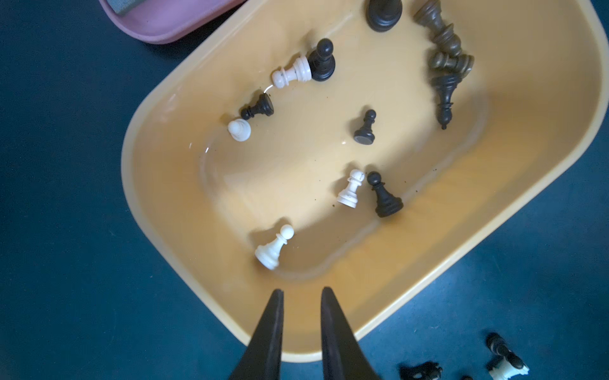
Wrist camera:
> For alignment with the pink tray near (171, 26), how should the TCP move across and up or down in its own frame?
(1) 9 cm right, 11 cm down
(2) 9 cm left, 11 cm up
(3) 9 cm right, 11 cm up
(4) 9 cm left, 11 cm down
(2)
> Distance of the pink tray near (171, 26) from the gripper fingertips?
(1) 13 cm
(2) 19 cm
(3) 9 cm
(2)
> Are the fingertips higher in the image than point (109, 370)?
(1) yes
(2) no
(1)
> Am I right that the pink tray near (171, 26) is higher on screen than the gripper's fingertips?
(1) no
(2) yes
(2)
